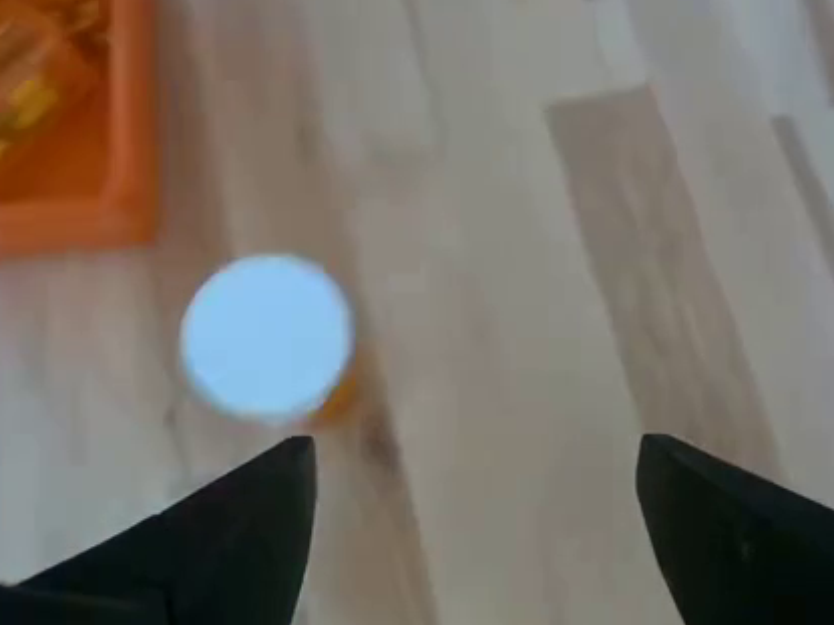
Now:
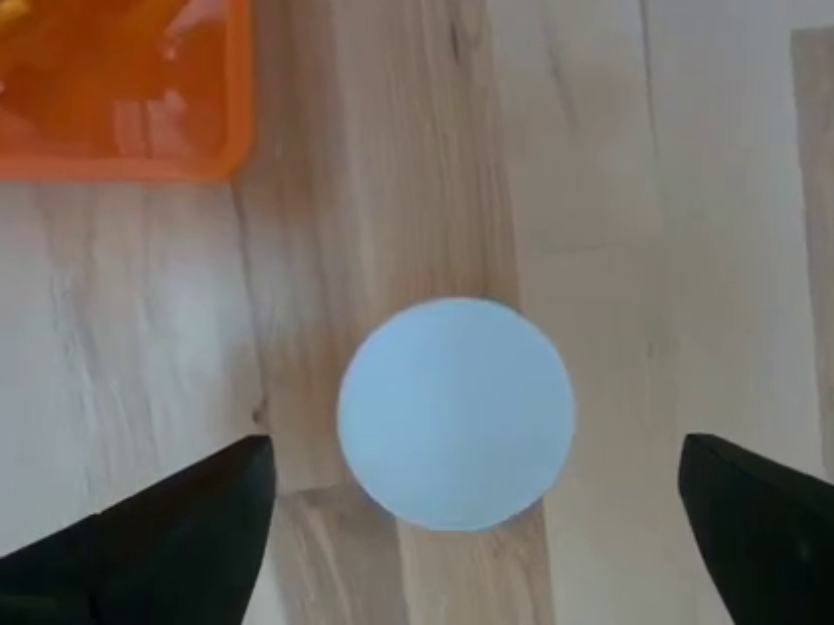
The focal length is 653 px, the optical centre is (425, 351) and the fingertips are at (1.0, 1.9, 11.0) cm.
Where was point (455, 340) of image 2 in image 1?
[265, 287]
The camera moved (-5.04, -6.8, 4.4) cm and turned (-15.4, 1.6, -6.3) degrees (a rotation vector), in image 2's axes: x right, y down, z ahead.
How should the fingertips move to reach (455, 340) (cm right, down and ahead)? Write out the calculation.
Same point in image 1: (265, 287)
Lens distortion: small
With the camera's turn undone = (265, 287) rotated by (15.4, -1.6, 6.3) degrees = (252, 79)
Shift in y = 79 - 340 = -261 px
Pixels from centre = 79 - 351 = -272 px
Depth = (focal length * move down - pixels from centre * move ahead) / shift = (653 * (-6.8) - (-272) * 4.4) / (-261) = (-4440.4 - (-1196.8)) / (-261) = -3243.6 / (-261) = 12.4 cm
Right of the camera = (x - centre x) * depth / focal length = (455 - 425) * 12.4 / 653 = 0.6 cm
Down from the camera = (y - centre y) * depth / focal length = (340 - 351) * 12.4 / 653 = -0.2 cm
From the fingertips = (right, down, depth) - fingertips = (0.6, -0.2, 12.4) - (1.0, 1.9, 11.0) = (-0.4, -2.1, 1.4) cm
Between the fingers? no
